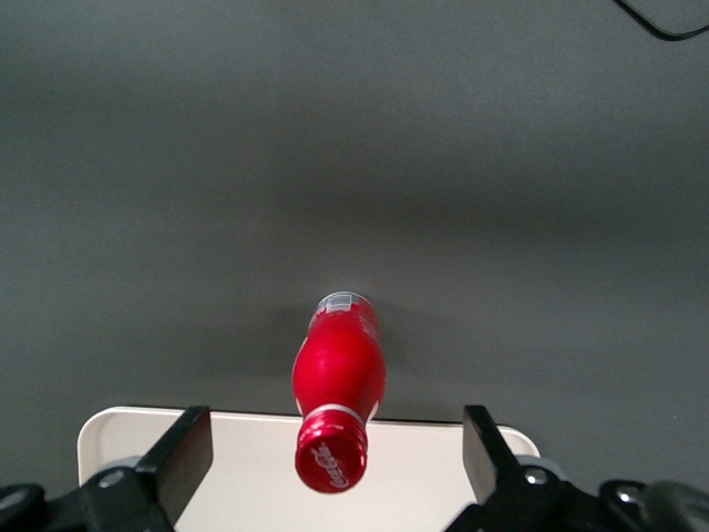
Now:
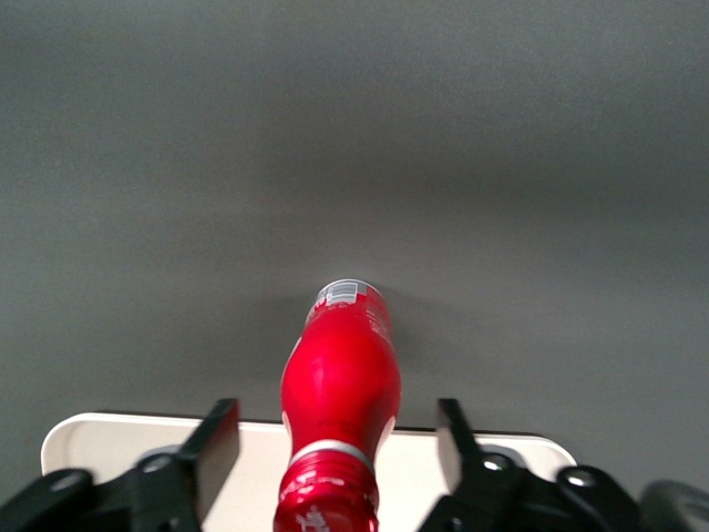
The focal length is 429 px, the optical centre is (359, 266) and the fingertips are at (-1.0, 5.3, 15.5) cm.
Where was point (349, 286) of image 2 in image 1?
[345, 297]
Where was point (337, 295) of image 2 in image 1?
[335, 304]
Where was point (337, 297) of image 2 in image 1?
[335, 306]
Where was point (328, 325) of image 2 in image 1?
[328, 328]
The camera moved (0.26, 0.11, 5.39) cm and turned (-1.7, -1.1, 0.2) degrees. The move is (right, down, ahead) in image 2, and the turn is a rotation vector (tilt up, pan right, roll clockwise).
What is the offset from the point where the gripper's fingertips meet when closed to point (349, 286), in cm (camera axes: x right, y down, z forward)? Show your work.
Same point in image 1: (345, 297)
Lens distortion: small
Without the rotation = (345, 297) rotated by (1.7, 1.1, -0.2) degrees = (353, 284)
Parallax in x = 353 - 349 = 4 px, too small to triangulate
Depth ≈ 26.7 cm
Right of the camera = (x - centre x) * depth / focal length = (349 - 359) * 26.7 / 429 = -0.6 cm
Down from the camera = (y - centre y) * depth / focal length = (286 - 266) * 26.7 / 429 = 1.2 cm
From the fingertips = (right, down, depth) - fingertips = (-0.6, 1.2, 26.7) - (-1.0, 5.3, 15.5) = (0.4, -4.1, 11.2) cm
Between the fingers? no
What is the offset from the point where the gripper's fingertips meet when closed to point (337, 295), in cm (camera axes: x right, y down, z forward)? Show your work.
Same point in image 1: (335, 304)
Lens distortion: small
Without the rotation = (335, 304) rotated by (1.7, 1.1, -0.2) degrees = (343, 291)
Parallax in x = 343 - 337 = 6 px, too small to triangulate
Depth ≈ 24.5 cm
Right of the camera = (x - centre x) * depth / focal length = (337 - 359) * 24.5 / 429 = -1.3 cm
Down from the camera = (y - centre y) * depth / focal length = (295 - 266) * 24.5 / 429 = 1.7 cm
From the fingertips = (right, down, depth) - fingertips = (-1.3, 1.7, 24.5) - (-1.0, 5.3, 15.5) = (-0.3, -3.6, 9.0) cm
Between the fingers? no
